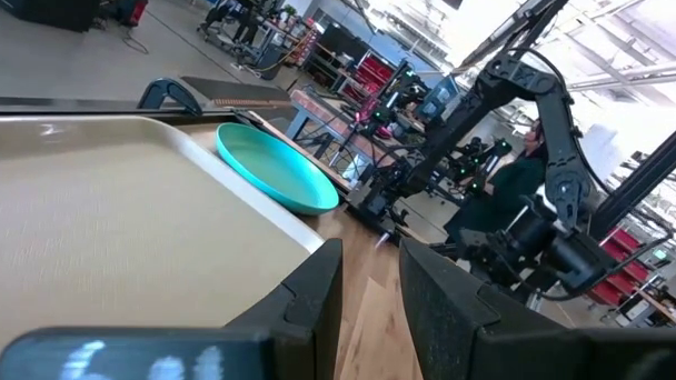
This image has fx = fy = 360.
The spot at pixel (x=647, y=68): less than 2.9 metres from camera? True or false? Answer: False
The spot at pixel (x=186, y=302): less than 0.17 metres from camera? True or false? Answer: False
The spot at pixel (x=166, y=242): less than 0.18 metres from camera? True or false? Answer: False
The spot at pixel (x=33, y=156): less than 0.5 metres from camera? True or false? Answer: True
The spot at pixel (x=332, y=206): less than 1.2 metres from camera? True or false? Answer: True
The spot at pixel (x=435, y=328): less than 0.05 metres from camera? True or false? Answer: False
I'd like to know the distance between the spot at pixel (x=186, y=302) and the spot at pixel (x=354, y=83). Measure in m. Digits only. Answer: 4.946
